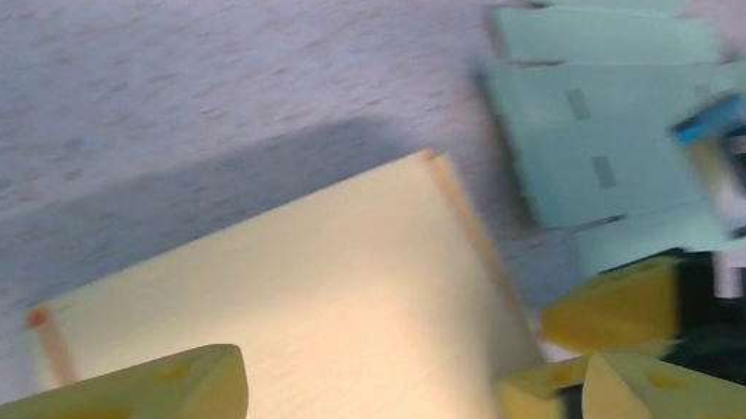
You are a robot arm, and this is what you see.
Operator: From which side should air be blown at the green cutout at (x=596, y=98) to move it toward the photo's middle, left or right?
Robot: Right.
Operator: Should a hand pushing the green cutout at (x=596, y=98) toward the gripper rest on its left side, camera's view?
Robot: No.
